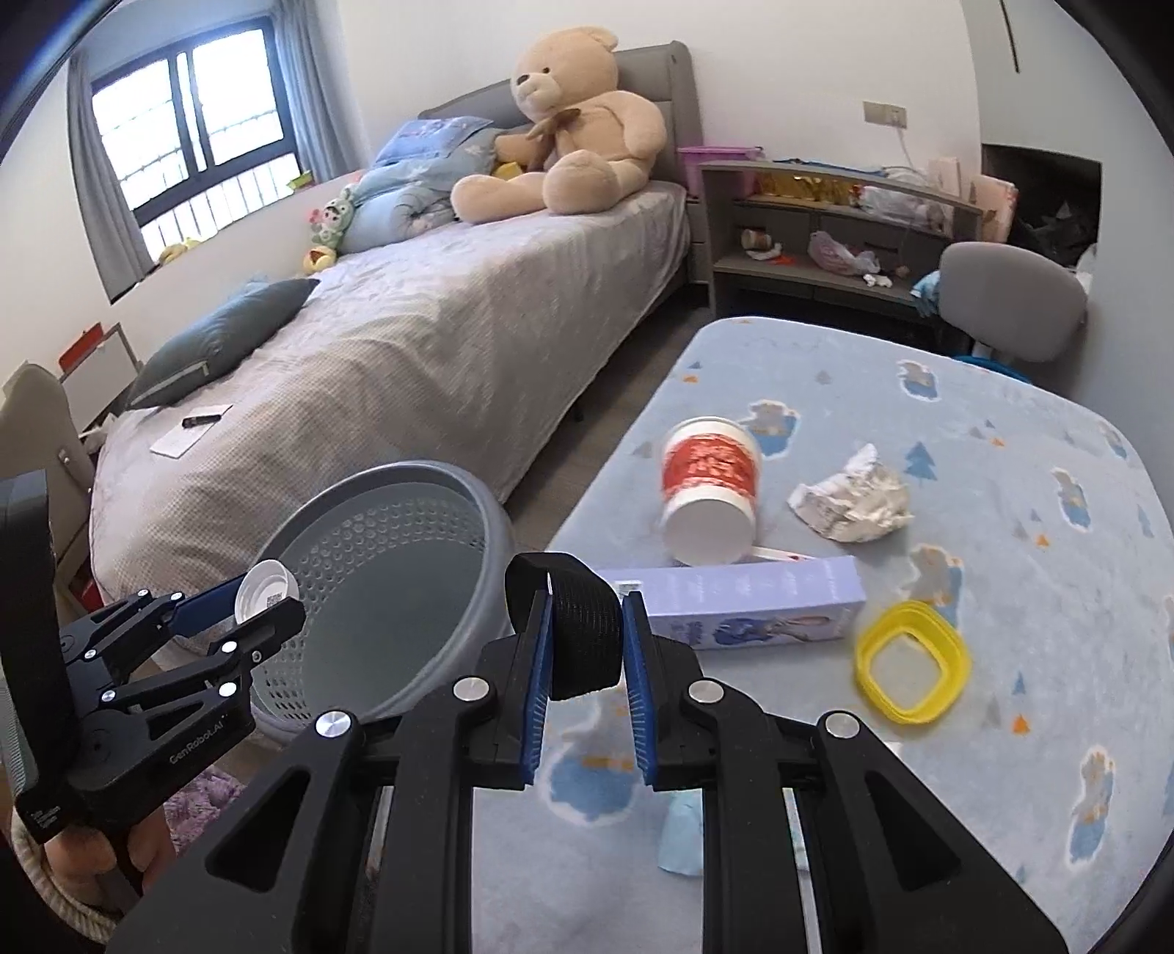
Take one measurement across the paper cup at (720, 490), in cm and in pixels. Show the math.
Physical size ≈ 5.5 cm
Edge pixels: (662, 490), (756, 491)
Size in the image = √((756 - 662)² + (491 - 490)²) = 94 px
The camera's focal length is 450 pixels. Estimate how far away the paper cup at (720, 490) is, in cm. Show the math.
Distance = focal length · physical size / size in the image = 450 · 5.5 / 94 = 26.3 cm
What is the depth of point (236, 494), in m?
0.43
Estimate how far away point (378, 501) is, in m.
0.40
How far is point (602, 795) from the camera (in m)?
0.20
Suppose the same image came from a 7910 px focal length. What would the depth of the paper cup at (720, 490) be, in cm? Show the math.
Distance = focal length · physical size / size in the image = 7910 · 5.5 / 94 = 462.8 cm
